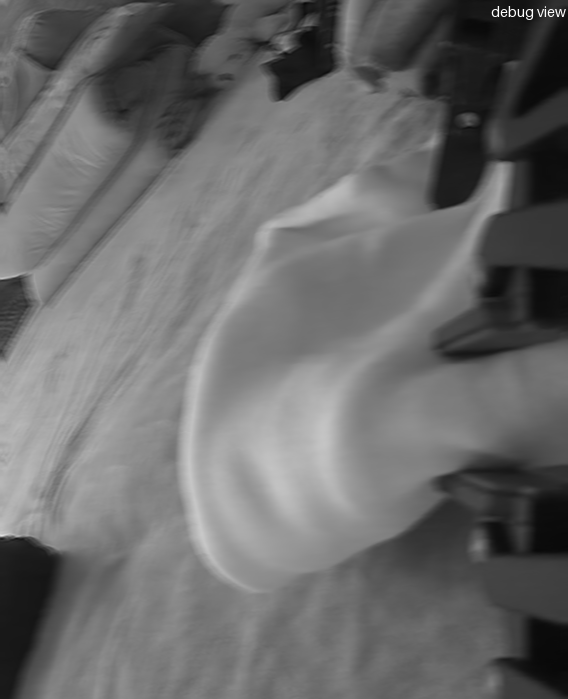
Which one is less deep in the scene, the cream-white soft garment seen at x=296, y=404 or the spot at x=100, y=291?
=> The cream-white soft garment seen at x=296, y=404
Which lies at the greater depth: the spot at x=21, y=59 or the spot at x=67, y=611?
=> The spot at x=21, y=59
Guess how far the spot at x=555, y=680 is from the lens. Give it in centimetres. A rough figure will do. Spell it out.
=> Seven centimetres
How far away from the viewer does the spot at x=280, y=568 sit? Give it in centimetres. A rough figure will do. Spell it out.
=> Seventeen centimetres
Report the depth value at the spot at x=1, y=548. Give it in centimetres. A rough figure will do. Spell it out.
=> Forty-three centimetres
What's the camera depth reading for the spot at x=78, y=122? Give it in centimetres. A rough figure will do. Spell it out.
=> One hundred eighteen centimetres
